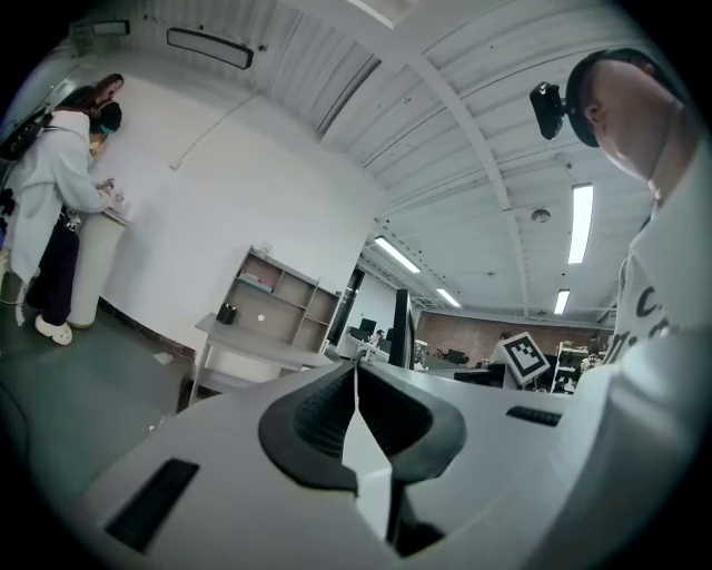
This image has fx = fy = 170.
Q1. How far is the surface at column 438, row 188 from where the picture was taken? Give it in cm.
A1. 184.3 cm

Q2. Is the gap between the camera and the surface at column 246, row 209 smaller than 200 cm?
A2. yes

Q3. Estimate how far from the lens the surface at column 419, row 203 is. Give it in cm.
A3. 219.6 cm

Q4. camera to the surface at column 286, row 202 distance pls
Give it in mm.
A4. 1391 mm

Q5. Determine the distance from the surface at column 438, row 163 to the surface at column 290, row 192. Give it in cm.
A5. 161.0 cm

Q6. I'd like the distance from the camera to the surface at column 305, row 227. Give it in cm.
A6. 150.3 cm

